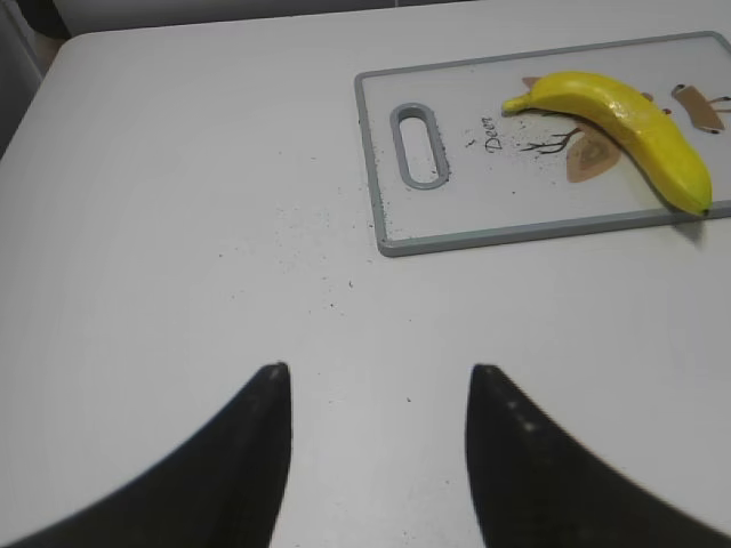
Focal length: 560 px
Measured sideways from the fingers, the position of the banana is 21.0 centimeters right.
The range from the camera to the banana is 43.7 centimeters.
